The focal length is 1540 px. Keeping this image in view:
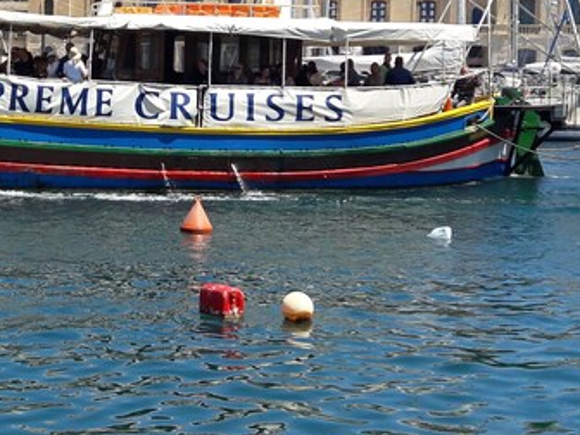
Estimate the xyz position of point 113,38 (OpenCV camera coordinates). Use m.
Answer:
(-2.92, -2.95, 25.15)

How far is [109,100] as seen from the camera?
24.2 meters

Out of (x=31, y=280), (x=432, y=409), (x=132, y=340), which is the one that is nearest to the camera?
(x=432, y=409)

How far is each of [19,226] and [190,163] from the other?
480cm

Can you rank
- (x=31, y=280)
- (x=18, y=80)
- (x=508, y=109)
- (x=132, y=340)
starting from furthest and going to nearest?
(x=508, y=109), (x=18, y=80), (x=31, y=280), (x=132, y=340)

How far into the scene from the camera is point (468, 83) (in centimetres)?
2805

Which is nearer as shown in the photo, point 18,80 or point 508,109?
point 18,80

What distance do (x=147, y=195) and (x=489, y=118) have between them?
671 centimetres

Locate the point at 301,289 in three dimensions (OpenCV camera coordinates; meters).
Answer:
(0.11, 0.76, 16.50)

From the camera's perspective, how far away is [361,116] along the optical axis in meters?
25.9

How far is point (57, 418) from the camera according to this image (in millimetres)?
10766

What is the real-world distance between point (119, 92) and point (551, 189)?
8647mm

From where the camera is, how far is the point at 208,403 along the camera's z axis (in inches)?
447

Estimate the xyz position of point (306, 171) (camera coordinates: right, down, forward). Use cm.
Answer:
(27, -76, 2548)

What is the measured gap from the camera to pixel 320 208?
2393 cm

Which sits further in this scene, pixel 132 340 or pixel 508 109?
pixel 508 109

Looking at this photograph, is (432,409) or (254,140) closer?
(432,409)

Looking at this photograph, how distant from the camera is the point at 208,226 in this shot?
20.7 m

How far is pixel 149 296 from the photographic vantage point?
15.7 meters

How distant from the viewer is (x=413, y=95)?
1040 inches

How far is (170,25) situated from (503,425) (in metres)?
14.9

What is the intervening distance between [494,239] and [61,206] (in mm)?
6351

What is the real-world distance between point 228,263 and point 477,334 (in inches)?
176
